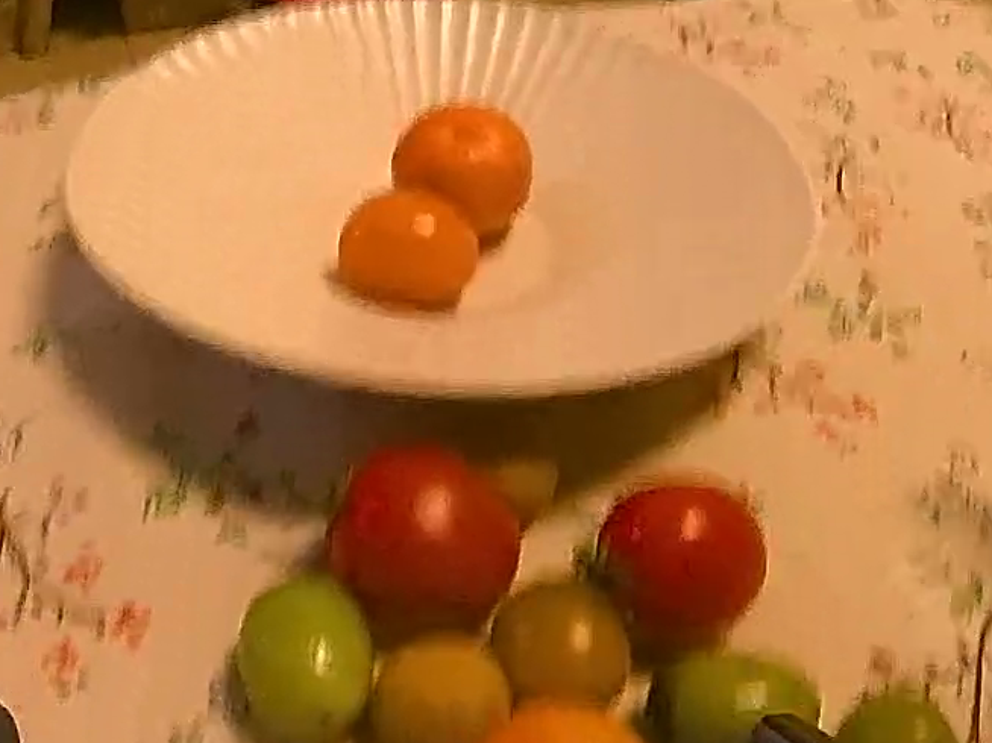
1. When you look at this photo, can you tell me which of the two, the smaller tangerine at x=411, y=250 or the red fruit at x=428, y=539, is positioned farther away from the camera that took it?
The smaller tangerine
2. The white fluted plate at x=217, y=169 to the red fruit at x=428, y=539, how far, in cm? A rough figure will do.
16 cm
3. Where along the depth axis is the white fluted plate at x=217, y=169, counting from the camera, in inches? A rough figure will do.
13 in
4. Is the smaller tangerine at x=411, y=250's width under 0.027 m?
No
